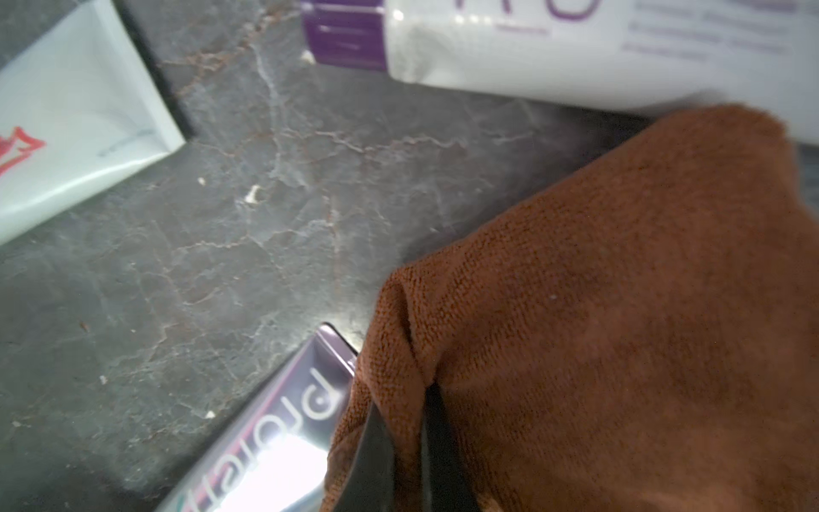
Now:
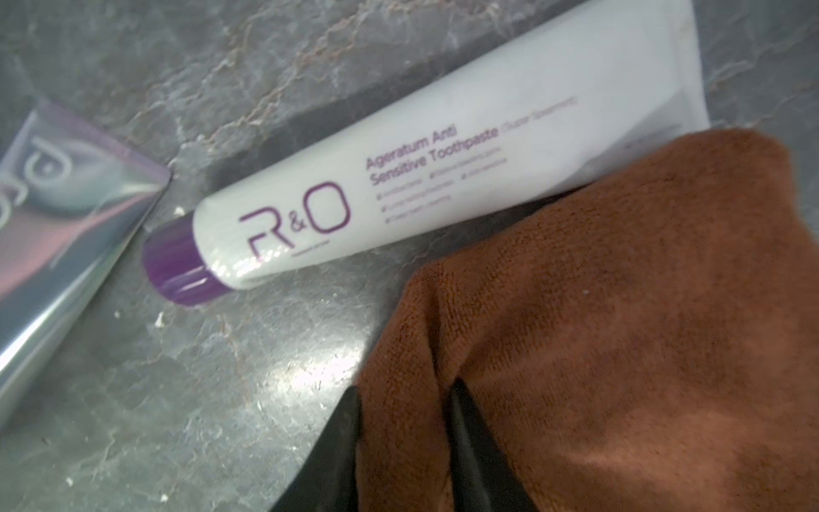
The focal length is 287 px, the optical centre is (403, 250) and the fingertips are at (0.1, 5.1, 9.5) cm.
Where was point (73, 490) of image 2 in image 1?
[105, 391]
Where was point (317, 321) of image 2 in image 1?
[447, 220]
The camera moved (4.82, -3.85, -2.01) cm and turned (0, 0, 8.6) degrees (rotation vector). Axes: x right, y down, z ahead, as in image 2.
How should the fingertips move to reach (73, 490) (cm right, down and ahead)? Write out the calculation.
Same point in image 1: (105, 391)
Lens distortion: small
Corrected for the turn = (105, 391) rotated by (0, 0, -8.6) degrees = (129, 434)
Disparity in x = 129 - 73 = 56 px
Pixels from centre = 129 - 403 = -274 px
Depth = (focal length * move right - pixels from centre * move ahead) / disparity = (287 * 4.82 - (-274) * (-2.01)) / 56 = (1383.34 - 550.74) / 56 = 832.6 / 56 = 14.9 cm
Right of the camera ~ -17.2 cm
Down from the camera ~ 11.7 cm
From the fingertips = (right, down, depth) - fingertips = (-17.2, 11.7, 14.9) - (0.1, 5.1, 9.5) = (-17.3, 6.6, 5.4) cm
Between the fingers? no
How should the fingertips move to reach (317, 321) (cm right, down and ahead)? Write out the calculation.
Same point in image 1: (447, 220)
Lens distortion: small
Corrected for the turn = (447, 220) rotated by (0, 0, -8.6) degrees = (442, 214)
Disparity in x = 442 - 317 = 125 px
Pixels from centre = 442 - 403 = 39 px
Depth = (focal length * move right - pixels from centre * move ahead) / disparity = (287 * 4.82 - 39 * (-2.01)) / 125 = (1383.34 - (-78.39)) / 125 = 1461.73 / 125 = 11.7 cm
Right of the camera ~ -3.5 cm
Down from the camera ~ 2.7 cm
From the fingertips = (right, down, depth) - fingertips = (-3.5, 2.7, 11.7) - (0.1, 5.1, 9.5) = (-3.6, -2.4, 2.2) cm
Between the fingers? no
